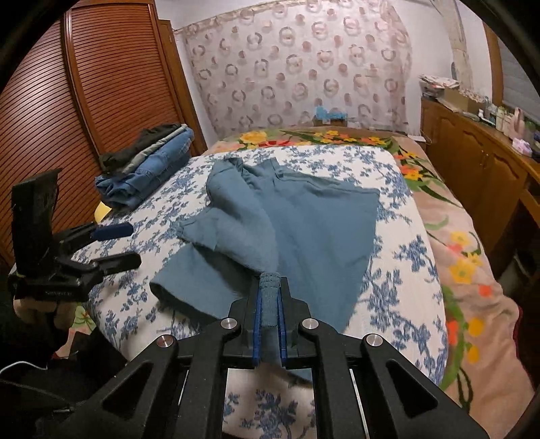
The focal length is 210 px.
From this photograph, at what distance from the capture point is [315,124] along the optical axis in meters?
1.816

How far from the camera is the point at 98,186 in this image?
0.385m

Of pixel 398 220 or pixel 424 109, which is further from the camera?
pixel 424 109

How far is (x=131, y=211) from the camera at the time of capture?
16.10 inches

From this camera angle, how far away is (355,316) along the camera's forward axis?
168 mm

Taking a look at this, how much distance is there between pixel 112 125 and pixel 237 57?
1569mm

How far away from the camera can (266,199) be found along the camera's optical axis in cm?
32.0

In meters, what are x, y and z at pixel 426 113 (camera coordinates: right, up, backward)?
(1.529, 1.150, -1.350)

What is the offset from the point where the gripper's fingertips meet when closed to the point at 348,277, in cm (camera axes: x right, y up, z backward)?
(7.9, -0.9, -6.7)

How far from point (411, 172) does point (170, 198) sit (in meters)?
0.968

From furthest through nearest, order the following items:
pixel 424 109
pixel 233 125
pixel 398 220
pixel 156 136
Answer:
pixel 233 125
pixel 424 109
pixel 156 136
pixel 398 220

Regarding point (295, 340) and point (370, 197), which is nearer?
point (295, 340)

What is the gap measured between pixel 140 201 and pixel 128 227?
23.1 cm

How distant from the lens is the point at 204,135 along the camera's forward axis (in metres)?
2.203

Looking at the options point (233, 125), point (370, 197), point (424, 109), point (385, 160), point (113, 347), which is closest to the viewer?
point (113, 347)

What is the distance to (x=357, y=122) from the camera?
1778 mm

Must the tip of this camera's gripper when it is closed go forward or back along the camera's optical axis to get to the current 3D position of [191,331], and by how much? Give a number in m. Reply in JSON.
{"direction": "forward", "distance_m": 0.052}

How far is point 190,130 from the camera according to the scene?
538mm

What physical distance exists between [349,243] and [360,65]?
82.50 inches

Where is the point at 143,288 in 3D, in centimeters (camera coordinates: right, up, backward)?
(-16.4, -7.4, -23.5)

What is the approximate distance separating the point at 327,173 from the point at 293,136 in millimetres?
1119

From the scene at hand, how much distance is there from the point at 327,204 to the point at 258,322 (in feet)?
0.778

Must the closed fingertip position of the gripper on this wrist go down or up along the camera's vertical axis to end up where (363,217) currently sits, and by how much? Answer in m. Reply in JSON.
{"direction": "up", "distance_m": 0.056}

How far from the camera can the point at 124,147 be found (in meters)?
0.853

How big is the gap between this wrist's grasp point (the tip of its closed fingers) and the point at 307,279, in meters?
0.084

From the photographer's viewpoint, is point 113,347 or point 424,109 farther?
point 424,109

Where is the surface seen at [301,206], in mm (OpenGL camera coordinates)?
(47, 37, -295)
